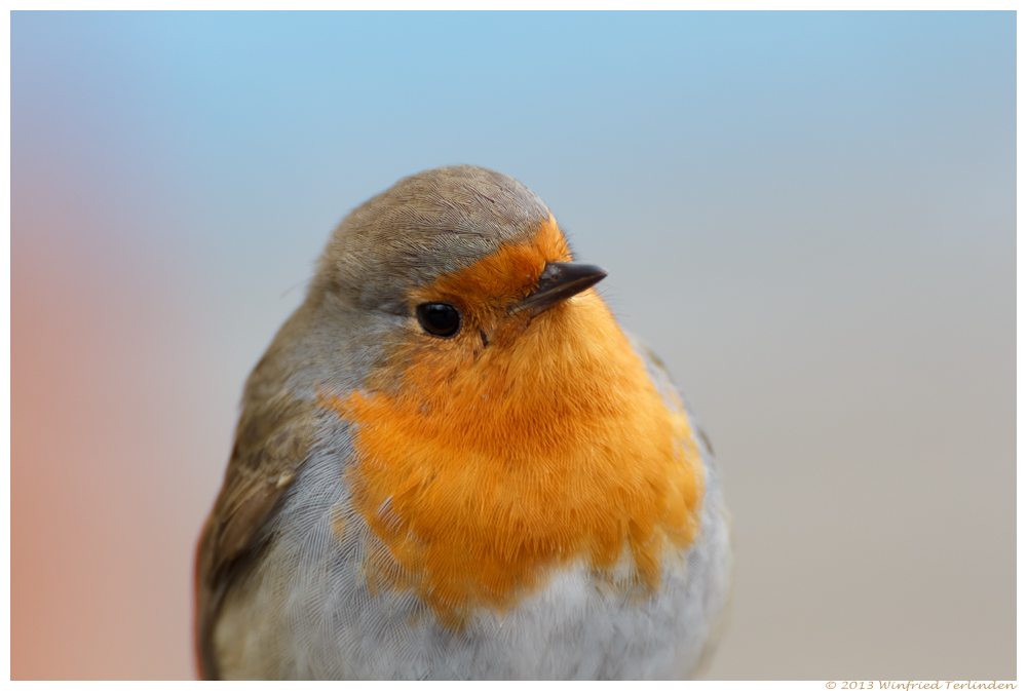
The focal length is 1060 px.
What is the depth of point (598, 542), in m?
0.132
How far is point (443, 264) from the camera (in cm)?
12.5
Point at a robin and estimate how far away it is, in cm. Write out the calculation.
Position in the image: (459, 465)
Opposite edges: (295, 313), (689, 675)
Apparent span = √((689 - 295)² + (675 - 313)²) = 535 px
Real span ≈ 6.7 cm
Depth = focal length × real span / apparent span = 1060 × 6.7 / 535 = 13.3 cm
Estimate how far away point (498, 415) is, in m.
0.130
